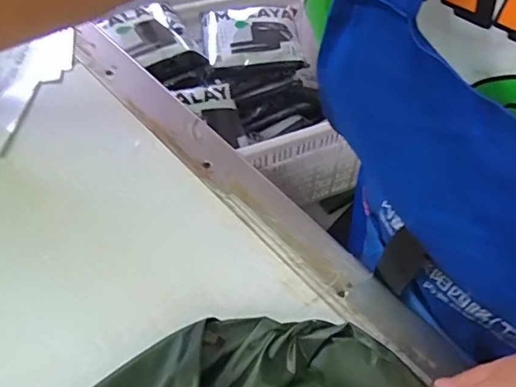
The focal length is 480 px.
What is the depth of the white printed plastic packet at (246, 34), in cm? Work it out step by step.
Edge pixels: (201, 40), (297, 34)
True size: about 27.4 cm
Size in the image = sqrt((297 - 201)^2 + (40 - 34)^2) = 96 px
Distance = focal length * true size / size in the image = 480 * 27.4 / 96 = 137.0 cm
